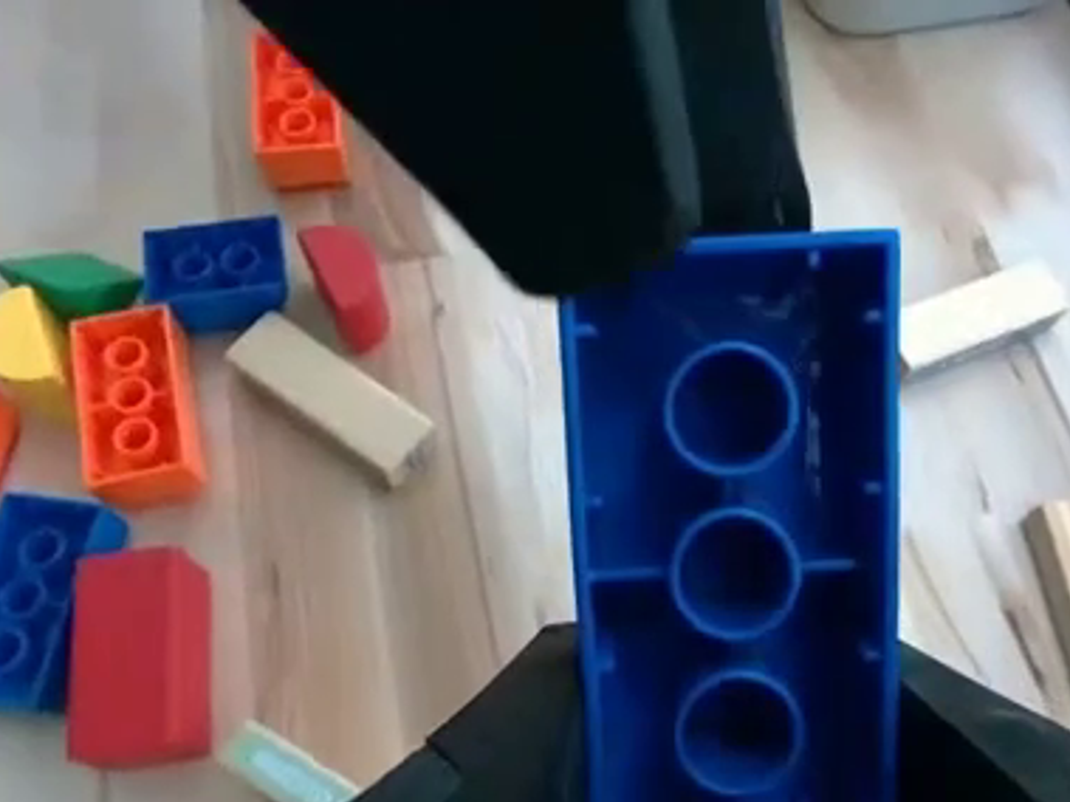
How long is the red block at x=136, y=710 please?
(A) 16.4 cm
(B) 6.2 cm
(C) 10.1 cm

B

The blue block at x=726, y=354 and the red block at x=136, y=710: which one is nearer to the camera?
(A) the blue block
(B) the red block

A

